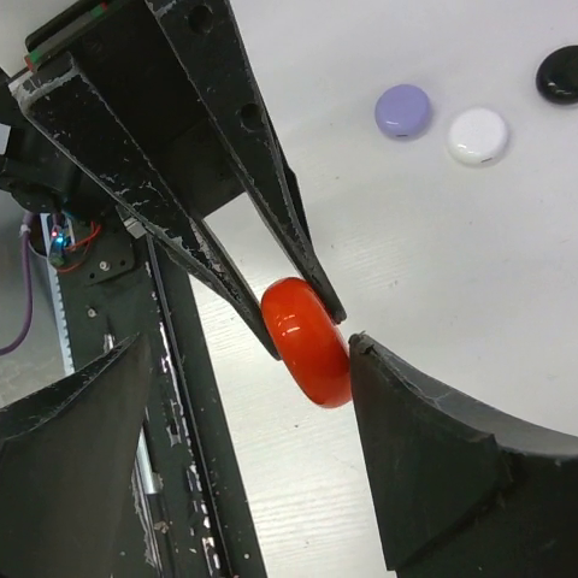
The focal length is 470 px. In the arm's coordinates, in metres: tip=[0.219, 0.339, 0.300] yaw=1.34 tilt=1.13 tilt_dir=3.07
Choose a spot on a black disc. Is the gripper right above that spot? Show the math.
Black disc: at (571, 72)
Going straight down, the gripper lands at: (269, 350)
Gap right in the picture ≈ 0.194 m
Gap up in the picture ≈ 0.244 m
Picture right, in the arm's axes = (cos(yaw), sin(yaw)) = (cos(1.34), sin(1.34)) = (0.229, 0.973)
Picture up, in the arm's axes = (-sin(yaw), cos(yaw)) = (-0.973, 0.229)
Move = gap right · picture right + gap up · picture up = 0.194 · (0.229, 0.973) + 0.244 · (-0.973, 0.229) = (-0.193, 0.245) m
New position = tip + move = (0.219, 0.339) + (-0.193, 0.245) = (0.026, 0.584) m
Length of the move = √((-0.193)² + 0.245²) = 0.312 m
Lined up (within 0.02 m)? 0.312 ≥ 0.02, so no
